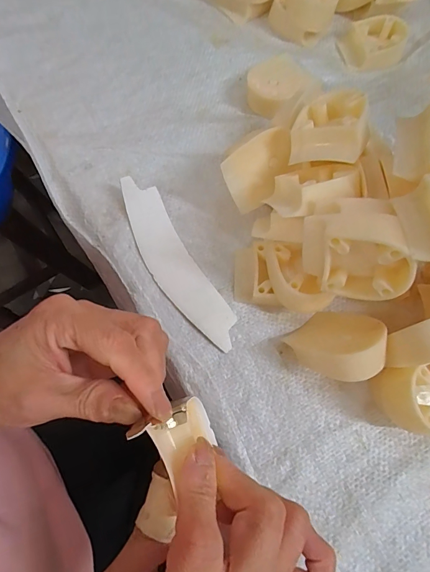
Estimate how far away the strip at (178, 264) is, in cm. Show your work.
Endpoints: (120, 178), (228, 352)
Real size ≈ 15.9 cm
Size in the image = √((228 - 120)² + (352 - 178)²) = 205 px
Focal length ≈ 350 px
Depth = focal length · real size / size in the image = 350 · 15.9 / 205 = 27.1 cm
